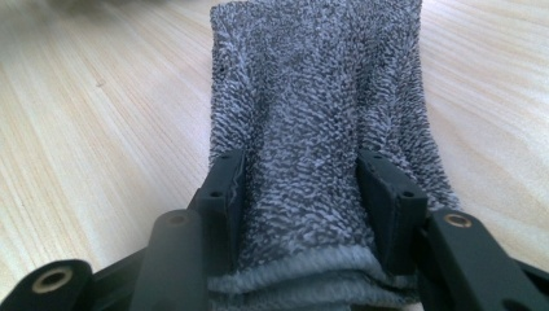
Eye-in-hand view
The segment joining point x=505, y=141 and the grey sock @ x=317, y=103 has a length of 0.086 meters.
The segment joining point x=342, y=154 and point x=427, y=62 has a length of 0.095 meters.
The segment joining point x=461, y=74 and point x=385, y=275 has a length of 0.117 meters.
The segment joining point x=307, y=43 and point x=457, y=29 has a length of 0.099 meters.
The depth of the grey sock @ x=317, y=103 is 0.098 meters.
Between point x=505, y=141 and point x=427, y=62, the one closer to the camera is point x=505, y=141.
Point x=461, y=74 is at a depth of 0.140 meters.
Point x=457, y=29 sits 0.156 meters from the camera.
